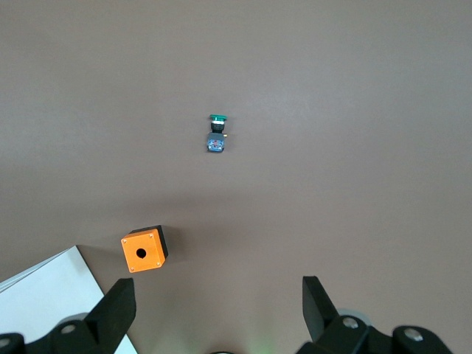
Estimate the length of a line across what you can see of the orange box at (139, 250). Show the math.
Real size ≈ 8.9 cm
Edges: (125, 254), (165, 244)
Size in pixels = √((165 − 125)² + (254 − 244)²) = 41 px
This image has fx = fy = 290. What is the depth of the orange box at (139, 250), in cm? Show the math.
Distance = focal length × real size / size in pixels = 290 × 8.9 / 41 = 63.0 cm
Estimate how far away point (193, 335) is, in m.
0.703
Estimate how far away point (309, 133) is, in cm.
63.4
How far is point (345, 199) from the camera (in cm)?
65.2
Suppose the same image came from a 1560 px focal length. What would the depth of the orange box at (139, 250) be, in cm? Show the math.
Distance = focal length × real size / size in pixels = 1560 × 8.9 / 41 = 338.6 cm
